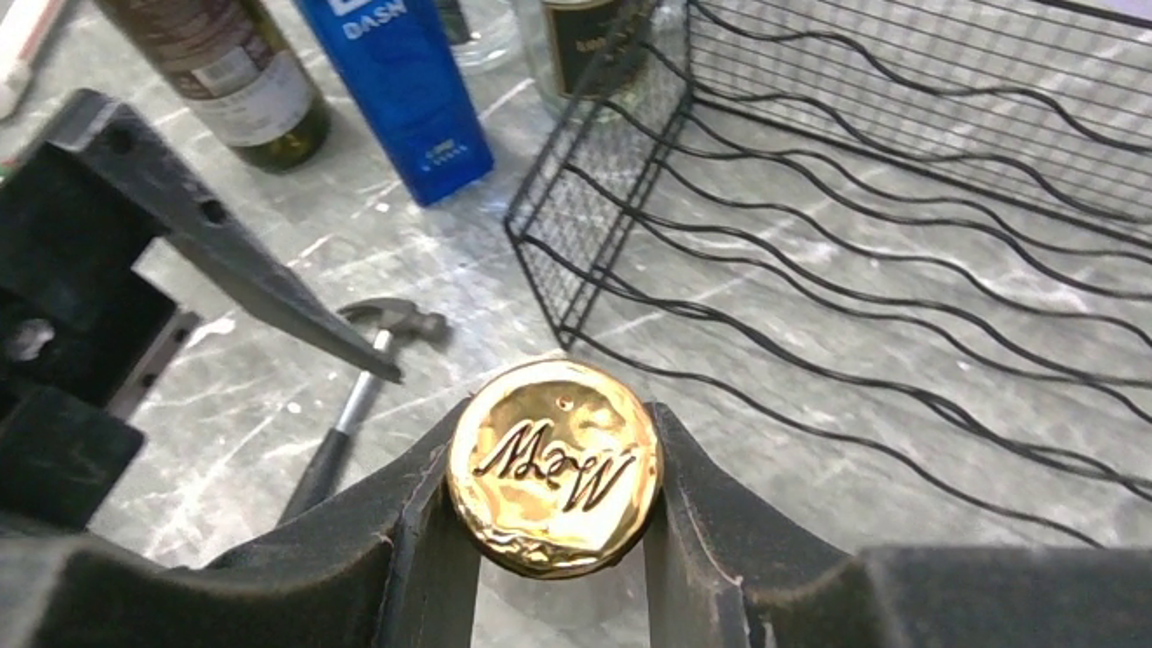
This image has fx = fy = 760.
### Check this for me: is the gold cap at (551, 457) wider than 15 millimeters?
Yes.

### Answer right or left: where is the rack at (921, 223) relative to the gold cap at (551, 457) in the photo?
Right.

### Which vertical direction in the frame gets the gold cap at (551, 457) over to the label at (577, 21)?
Up.

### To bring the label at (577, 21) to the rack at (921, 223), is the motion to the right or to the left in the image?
Right.

